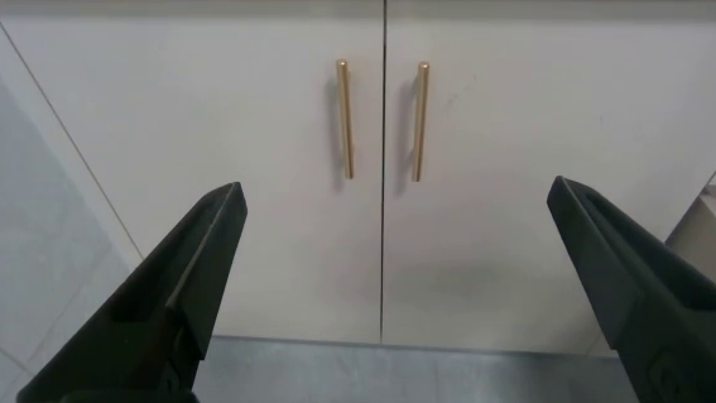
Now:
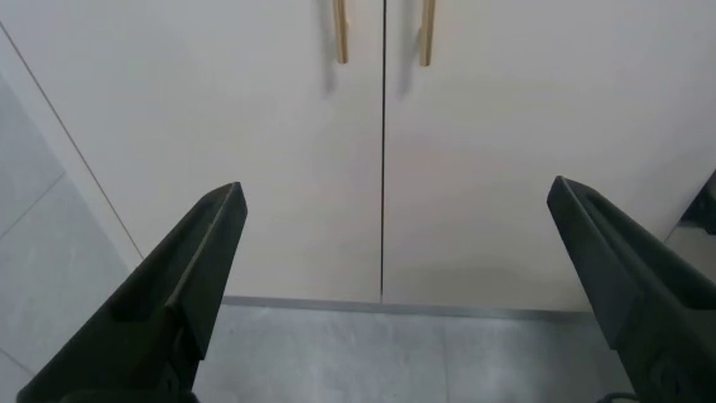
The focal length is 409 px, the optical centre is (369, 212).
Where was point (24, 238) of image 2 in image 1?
[80, 302]
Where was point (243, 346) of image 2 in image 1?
[258, 378]
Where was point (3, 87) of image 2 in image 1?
[67, 183]
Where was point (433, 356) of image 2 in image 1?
[427, 389]
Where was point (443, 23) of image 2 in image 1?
[432, 146]
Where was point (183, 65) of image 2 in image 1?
[217, 170]
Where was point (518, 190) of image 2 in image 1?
[498, 261]
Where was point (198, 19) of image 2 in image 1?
[232, 140]
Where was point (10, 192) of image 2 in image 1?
[71, 267]
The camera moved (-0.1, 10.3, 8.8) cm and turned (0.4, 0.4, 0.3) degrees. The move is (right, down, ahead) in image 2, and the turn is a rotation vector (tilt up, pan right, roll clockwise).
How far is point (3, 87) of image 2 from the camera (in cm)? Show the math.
Same point in image 1: (67, 183)
Lens distortion: too large to triangulate
Depth ≈ 43.1 cm
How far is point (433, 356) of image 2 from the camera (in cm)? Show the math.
Same point in image 1: (427, 389)
Lens distortion: small
With the camera's turn undone = (427, 389) rotated by (-0.4, -0.4, -0.3) degrees = (425, 392)
Disparity in y = 392 - 356 = 36 px
Pixels from centre = 392 - 212 = 180 px
Depth = (focal length · move down - pixels from centre · move ahead) / disparity = (409 · 10.3 - 180 · 8.8) / 36 = (4212.7 - 1584) / 36 = 2628.7 / 36 = 73.0 cm
